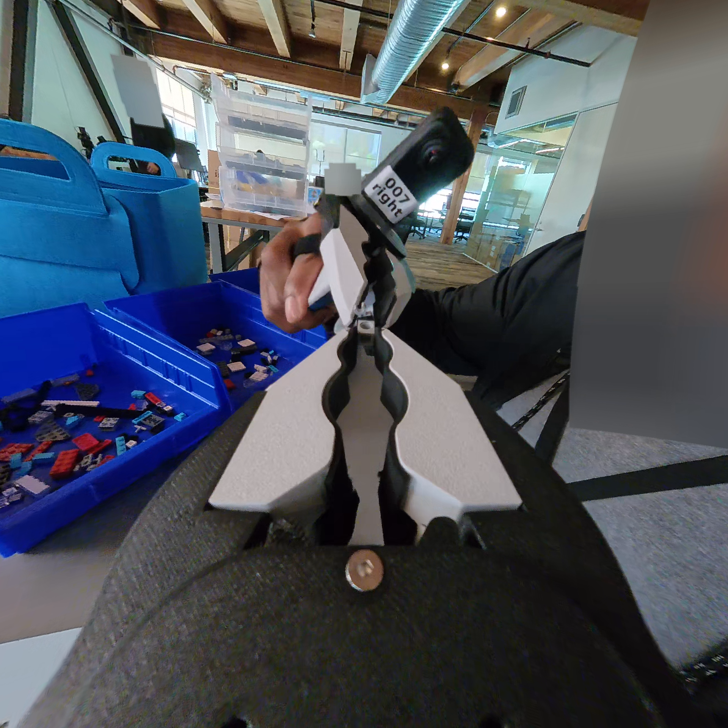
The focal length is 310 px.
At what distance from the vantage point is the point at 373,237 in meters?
0.229

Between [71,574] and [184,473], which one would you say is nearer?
[184,473]

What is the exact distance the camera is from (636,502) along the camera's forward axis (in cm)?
21.7

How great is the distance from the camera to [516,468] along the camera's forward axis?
0.233 feet

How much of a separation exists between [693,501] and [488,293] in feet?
0.955

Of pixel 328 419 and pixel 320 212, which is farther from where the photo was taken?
pixel 320 212

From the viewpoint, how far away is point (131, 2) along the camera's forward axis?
463.6 centimetres

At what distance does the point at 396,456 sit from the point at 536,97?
22.866 feet

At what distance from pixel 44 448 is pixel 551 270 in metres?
0.610

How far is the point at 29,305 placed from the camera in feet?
1.654

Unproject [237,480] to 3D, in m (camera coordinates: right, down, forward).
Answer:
(-0.028, 0.026, 0.069)

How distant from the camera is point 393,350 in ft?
0.377

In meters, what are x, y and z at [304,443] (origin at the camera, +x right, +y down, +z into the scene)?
(-0.015, 0.020, 0.078)

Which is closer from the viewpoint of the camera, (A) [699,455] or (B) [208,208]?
(A) [699,455]

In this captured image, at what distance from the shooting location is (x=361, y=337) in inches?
5.52

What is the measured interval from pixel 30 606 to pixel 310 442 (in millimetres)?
335

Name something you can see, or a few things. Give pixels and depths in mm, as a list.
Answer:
- black sleeve [492,315]: 408 mm

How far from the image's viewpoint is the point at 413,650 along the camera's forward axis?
1.66 inches
